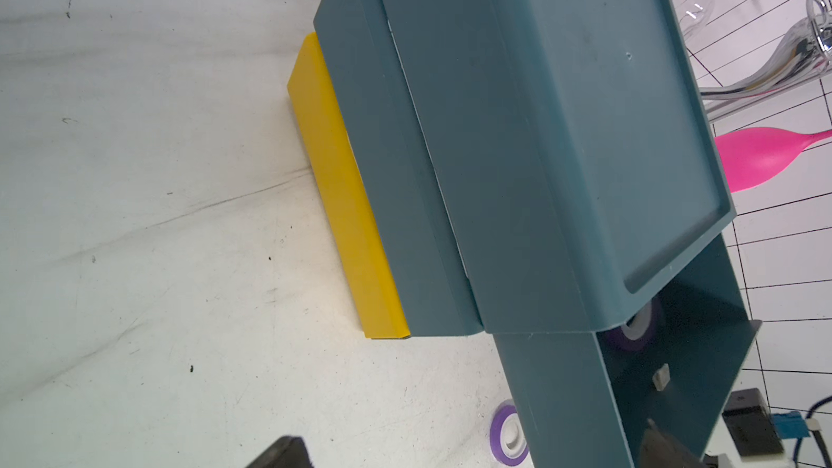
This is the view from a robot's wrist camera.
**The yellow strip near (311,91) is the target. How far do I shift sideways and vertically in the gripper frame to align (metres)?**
0.103 metres left, 0.067 metres up

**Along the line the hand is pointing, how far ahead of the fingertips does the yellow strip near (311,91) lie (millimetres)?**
approx. 202 millimetres

